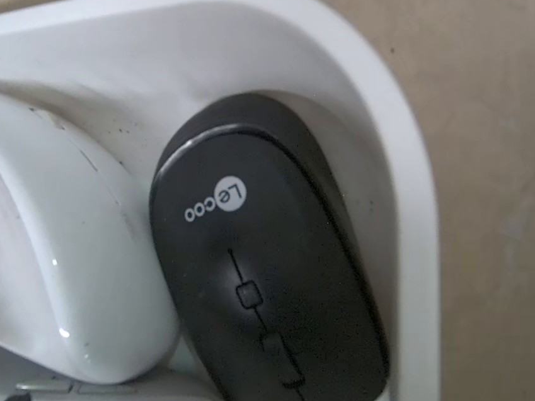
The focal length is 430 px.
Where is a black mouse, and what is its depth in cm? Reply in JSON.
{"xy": [248, 214], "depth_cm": 11.4}
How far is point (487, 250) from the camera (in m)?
0.126
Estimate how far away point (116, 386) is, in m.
0.128
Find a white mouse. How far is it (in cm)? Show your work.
Position in the image: (47, 222)
Edge pixels: (16, 100), (84, 380)
Size in the image = √((84 − 16)² + (380 − 100)²) = 288 px
Real size ≈ 8.6 cm
Distance from the camera = focal length × real size / size in the image = 430 × 8.6 / 288 = 12.8 cm
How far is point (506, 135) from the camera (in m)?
0.125
